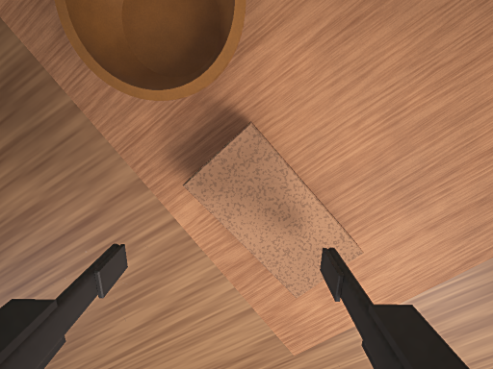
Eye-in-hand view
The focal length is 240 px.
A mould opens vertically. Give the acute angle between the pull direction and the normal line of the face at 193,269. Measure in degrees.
0
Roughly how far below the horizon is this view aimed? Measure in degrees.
74
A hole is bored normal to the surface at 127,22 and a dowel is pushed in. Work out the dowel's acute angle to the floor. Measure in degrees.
89
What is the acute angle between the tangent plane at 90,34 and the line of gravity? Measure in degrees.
13
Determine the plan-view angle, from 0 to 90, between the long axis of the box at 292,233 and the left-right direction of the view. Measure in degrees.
48
